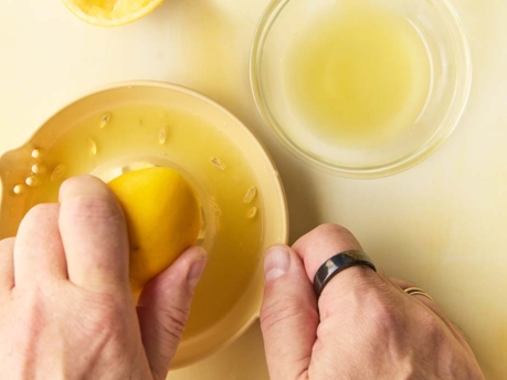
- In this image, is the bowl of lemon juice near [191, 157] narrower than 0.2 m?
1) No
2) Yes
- 2) Yes
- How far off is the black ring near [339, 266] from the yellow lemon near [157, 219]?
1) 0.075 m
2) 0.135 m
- 1) 0.075 m
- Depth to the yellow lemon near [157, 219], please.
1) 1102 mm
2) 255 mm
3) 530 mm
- 2) 255 mm
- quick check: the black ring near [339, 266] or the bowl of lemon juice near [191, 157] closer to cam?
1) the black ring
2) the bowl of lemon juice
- 1) the black ring
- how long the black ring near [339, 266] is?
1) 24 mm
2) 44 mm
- 1) 24 mm
